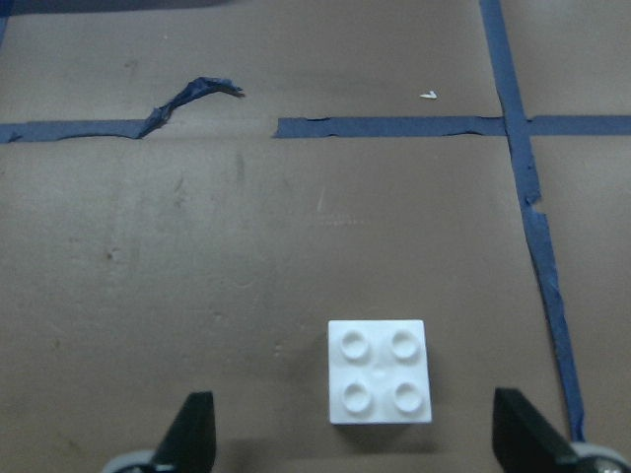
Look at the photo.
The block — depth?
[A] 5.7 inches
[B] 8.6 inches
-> [A] 5.7 inches
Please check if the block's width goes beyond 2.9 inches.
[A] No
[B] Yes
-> [A] No
